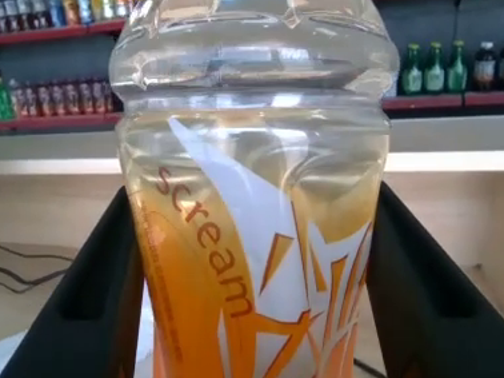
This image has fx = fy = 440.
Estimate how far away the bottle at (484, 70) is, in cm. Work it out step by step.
Actual span ≈ 18.2 cm
Endpoints: (483, 91), (487, 42)
Apparent span = √((487 − 483)² + (91 − 42)²) = 49 px
Distance = focal length × actual span / apparent span = 440 × 18.2 / 49 = 163.4 cm
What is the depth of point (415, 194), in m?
0.455
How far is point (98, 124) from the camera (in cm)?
199.0
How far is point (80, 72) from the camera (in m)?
2.122
